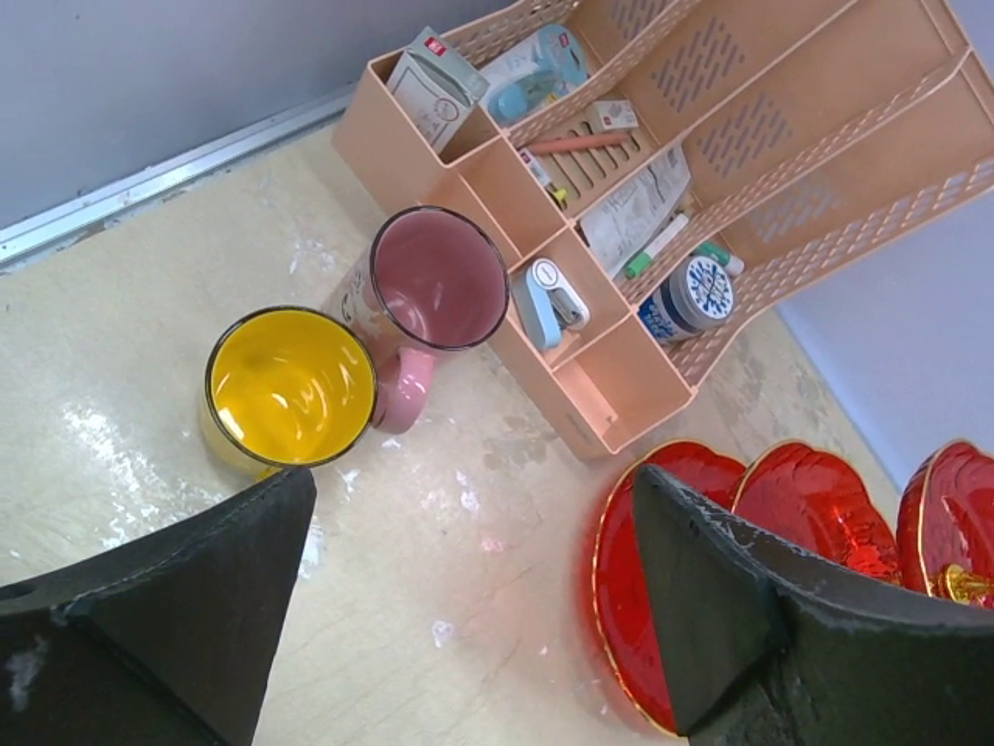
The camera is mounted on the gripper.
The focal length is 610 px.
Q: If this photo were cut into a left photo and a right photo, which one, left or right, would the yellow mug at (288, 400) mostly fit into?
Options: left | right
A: left
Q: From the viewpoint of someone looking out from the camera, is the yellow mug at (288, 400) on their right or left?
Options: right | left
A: left
